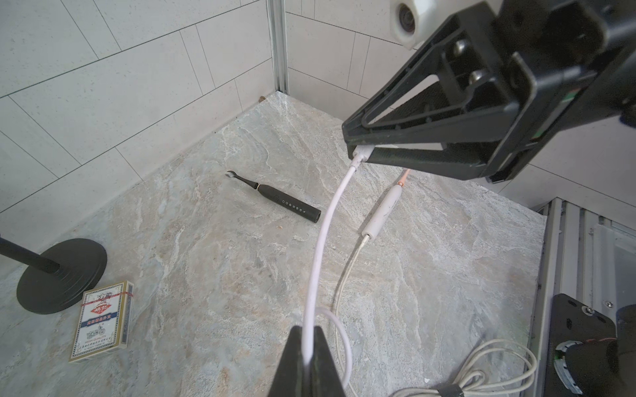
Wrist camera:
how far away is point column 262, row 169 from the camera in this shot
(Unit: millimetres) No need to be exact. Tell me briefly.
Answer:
Estimated at 482 mm.
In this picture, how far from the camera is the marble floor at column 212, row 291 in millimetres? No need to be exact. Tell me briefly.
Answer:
Close to 342 mm.
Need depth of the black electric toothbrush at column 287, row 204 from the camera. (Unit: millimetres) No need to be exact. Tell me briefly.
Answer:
It's roughly 416 mm from the lens.
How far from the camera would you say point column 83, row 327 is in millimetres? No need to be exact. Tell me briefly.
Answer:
300 mm.
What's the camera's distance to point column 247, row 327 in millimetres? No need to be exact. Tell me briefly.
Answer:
About 316 mm from the camera.
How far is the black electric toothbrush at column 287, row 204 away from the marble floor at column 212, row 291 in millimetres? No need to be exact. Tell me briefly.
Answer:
Looks like 182 mm.
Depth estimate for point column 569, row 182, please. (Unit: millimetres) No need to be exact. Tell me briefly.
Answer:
That's 419 mm.
